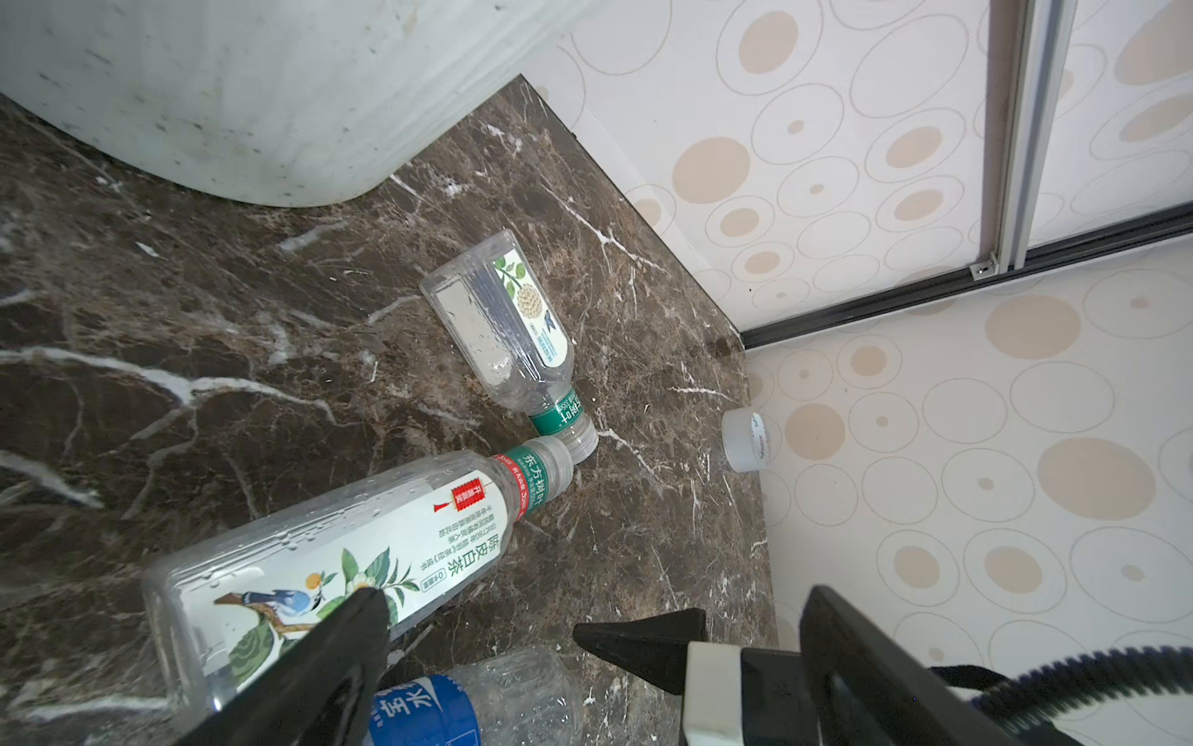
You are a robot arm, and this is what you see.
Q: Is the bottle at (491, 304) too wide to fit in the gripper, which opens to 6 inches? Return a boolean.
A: False
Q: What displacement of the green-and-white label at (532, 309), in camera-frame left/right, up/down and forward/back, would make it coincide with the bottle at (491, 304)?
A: 0.9 inches to the left, 0.0 inches up, 0.8 inches back
